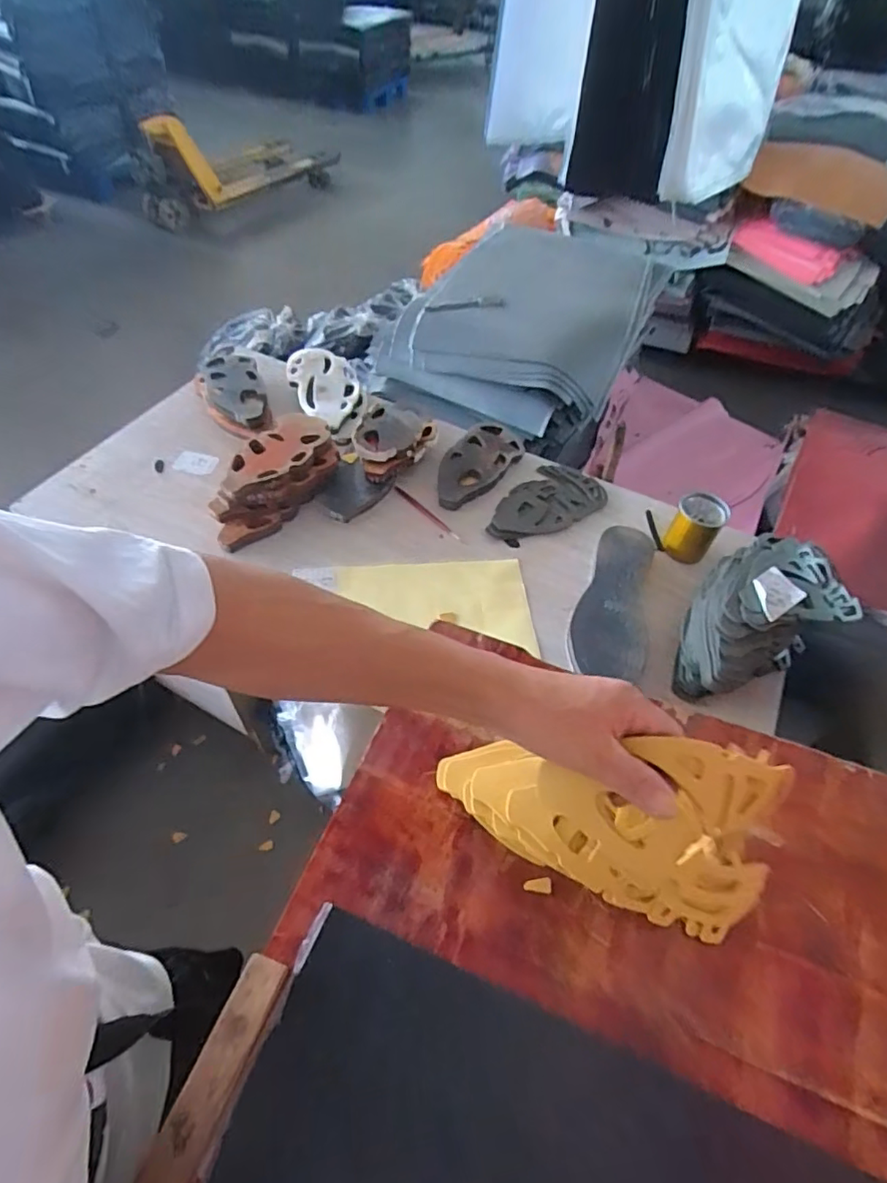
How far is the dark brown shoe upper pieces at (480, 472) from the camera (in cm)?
103.3
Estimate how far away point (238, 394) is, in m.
1.080
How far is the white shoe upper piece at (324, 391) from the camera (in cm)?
112.5
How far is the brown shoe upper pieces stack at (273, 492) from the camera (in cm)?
94.2
